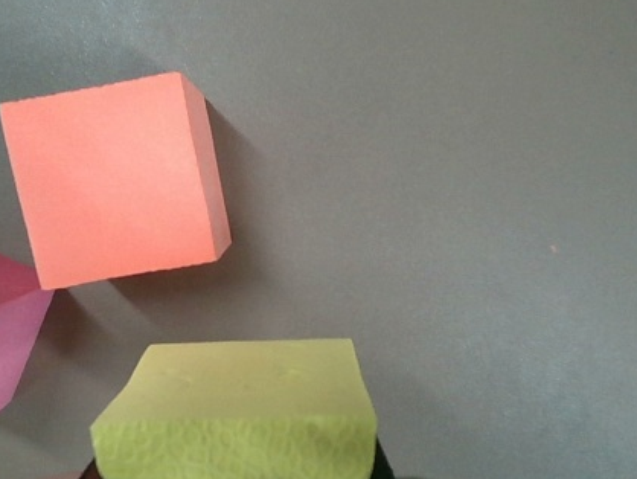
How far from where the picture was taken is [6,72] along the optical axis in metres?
0.24

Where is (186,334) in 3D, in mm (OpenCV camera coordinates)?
(-57, 41, 252)

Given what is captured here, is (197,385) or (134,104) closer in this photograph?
(197,385)

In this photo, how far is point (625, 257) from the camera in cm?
26.0

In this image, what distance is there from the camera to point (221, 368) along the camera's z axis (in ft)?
0.49

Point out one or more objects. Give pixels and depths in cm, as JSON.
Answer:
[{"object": "yellow foam cube", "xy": [233, 473], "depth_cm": 12.1}]

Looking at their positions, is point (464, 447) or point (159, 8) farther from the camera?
point (464, 447)

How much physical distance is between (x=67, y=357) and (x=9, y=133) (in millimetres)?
109

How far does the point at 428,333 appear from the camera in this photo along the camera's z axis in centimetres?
25.8

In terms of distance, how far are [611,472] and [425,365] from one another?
0.10 metres

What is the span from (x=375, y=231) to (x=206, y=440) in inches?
5.83

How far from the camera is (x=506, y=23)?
24.9 cm

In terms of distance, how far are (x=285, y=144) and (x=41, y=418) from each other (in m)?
0.16

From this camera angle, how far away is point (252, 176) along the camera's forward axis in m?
0.25

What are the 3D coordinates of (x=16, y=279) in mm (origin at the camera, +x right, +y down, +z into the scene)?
(-119, 16, 225)

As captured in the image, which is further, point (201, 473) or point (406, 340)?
point (406, 340)

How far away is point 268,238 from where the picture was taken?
0.822 ft

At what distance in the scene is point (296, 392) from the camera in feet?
0.44
